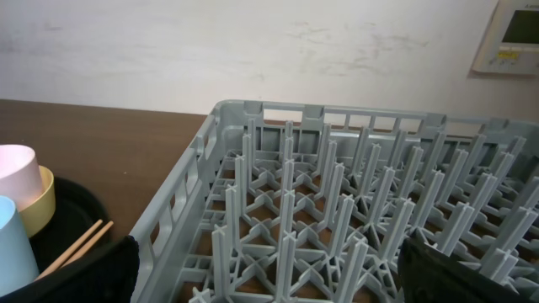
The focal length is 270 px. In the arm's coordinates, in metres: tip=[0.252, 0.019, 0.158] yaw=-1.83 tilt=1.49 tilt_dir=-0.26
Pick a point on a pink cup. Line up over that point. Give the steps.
Pink cup: at (17, 168)
Going straight down, the gripper lands: below the picture
Error right in the picture ~ -0.258 m
Error up in the picture ~ 0.170 m
Picture right, in the arm's axes = (cos(yaw), sin(yaw)) = (cos(-1.83), sin(-1.83)) = (-0.256, -0.967)
Picture up, in the arm's axes = (-sin(yaw), cos(yaw)) = (0.967, -0.256)
Move = error right * picture right + error up * picture up = -0.258 * (-0.256, -0.967) + 0.170 * (0.967, -0.256) = (0.230, 0.206) m
New position = tip + move = (0.252, 0.019) + (0.230, 0.206) = (0.482, 0.225) m
Distance to move = sqrt(0.230**2 + 0.206**2) = 0.309 m
Already lined up (within 0.02 m)? 0.309 >= 0.02, so no
